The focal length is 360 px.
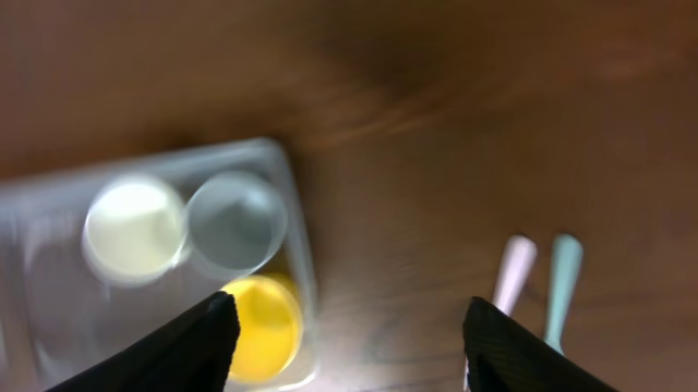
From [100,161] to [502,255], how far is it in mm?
423

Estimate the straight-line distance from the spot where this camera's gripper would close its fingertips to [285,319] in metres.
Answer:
0.256

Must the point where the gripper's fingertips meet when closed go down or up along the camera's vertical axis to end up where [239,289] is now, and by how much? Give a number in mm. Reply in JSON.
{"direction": "down", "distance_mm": 56}

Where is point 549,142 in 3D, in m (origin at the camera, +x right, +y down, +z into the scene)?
(0.208, -0.054, 0.359)

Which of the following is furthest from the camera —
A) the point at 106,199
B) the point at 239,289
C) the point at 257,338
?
the point at 239,289

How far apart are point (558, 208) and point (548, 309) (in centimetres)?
10.2

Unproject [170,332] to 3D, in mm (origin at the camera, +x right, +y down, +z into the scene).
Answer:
(-38, 30, 76)

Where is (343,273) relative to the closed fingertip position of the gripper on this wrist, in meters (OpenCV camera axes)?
(-0.003, 0.045, 0.261)

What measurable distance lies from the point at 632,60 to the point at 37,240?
0.642 m

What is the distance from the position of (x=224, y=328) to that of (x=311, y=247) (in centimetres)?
26.2

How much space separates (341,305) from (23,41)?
0.437 metres

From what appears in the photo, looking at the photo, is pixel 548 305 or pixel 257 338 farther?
pixel 548 305

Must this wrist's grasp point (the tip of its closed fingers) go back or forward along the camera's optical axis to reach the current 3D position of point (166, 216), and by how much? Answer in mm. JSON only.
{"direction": "forward", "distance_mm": 184}

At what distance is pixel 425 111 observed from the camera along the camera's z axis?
363mm

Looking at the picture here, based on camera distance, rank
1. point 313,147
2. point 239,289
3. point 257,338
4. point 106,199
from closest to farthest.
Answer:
point 106,199, point 257,338, point 239,289, point 313,147

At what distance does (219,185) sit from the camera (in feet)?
0.939

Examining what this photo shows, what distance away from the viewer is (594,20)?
14.39 inches

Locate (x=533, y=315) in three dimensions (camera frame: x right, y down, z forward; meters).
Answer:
(0.187, 0.120, 0.349)

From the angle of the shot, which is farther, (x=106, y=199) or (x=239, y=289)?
(x=239, y=289)

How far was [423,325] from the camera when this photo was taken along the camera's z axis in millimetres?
351

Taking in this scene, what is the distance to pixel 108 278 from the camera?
35.8 cm

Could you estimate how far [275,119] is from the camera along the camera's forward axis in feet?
1.201

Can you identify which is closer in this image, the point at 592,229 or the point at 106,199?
the point at 106,199

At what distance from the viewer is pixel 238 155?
0.364 m

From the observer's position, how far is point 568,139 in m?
0.359

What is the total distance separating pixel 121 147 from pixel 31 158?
0.317ft

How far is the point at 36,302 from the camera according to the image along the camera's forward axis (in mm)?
358
